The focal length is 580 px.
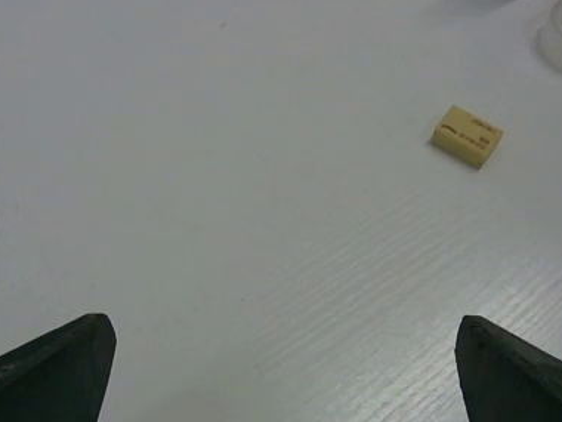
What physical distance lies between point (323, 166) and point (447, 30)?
0.130 meters

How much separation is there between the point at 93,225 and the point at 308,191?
111 millimetres

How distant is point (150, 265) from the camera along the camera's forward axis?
28.6 cm

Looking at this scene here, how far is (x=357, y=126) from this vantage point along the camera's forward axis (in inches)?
12.91

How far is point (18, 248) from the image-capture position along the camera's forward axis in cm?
29.3

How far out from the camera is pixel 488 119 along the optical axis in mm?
330

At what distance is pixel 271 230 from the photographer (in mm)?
295

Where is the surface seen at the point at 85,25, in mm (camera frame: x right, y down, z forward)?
(-120, -113, 370)

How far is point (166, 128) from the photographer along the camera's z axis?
329mm

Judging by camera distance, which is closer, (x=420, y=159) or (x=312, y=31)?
(x=420, y=159)

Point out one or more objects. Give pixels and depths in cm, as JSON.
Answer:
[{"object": "tan eraser", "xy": [469, 138], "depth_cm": 30.9}]

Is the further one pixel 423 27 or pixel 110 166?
pixel 423 27

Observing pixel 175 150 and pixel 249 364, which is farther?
pixel 175 150

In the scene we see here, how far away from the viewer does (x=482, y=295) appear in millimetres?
275

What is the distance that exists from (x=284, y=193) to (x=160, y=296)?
0.273 feet

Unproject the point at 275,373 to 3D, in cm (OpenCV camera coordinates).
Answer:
(-0.2, 7.4, 25.8)

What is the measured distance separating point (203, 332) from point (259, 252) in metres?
0.049

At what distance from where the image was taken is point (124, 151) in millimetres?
321
